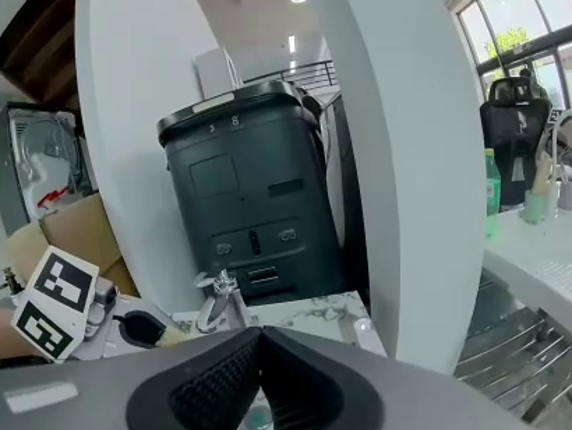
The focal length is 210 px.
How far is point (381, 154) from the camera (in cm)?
35.1
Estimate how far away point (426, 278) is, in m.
0.36
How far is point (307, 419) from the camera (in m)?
0.07
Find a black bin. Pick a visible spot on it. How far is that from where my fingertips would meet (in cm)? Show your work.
Where the fingertips would meet: at (252, 328), depth ≈ 10.7 cm
Black bin: at (246, 193), depth ≈ 67.2 cm
Ahead = object depth − fingertip depth = 67.2 − 10.7 = 56.5 cm
Right of the fingertips ≈ -5.5 cm
Down from the fingertips ≈ -17.0 cm
Distance = √(ahead² + right² + down²) = √(56.5² + (-5.5)² + (-17.0)²) = 59.3 cm
